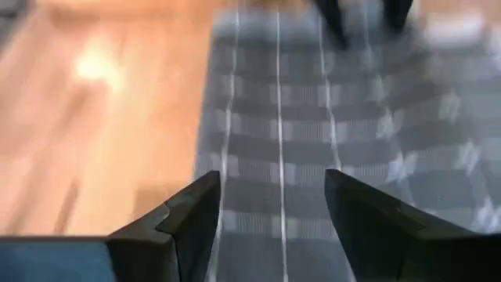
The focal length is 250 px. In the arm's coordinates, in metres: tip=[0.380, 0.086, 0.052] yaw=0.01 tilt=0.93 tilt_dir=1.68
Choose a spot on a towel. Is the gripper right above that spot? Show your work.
Towel: pixel (314, 134)
Spot straight below the gripper: (277, 216)
Gap right in the picture ~ 0.029 m
Gap up in the picture ~ 0.055 m
Picture right, in the arm's axes = (cos(yaw), sin(yaw)) = (cos(0.01), sin(0.01)) = (1.000, 0.010)
Picture up, in the arm's axes = (-sin(yaw), cos(yaw)) = (-0.010, 1.000)
Move = gap right * picture right + gap up * picture up = 0.029 * (1.000, 0.010) + 0.055 * (-0.010, 1.000) = (0.028, 0.055) m
Goal = tip + move = (0.380, 0.086) + (0.028, 0.055) = (0.408, 0.141) m
Distance to move = sqrt(0.028**2 + 0.055**2) = 0.062 m
Lined up (within 0.02 m)? 0.062 >= 0.02, so no
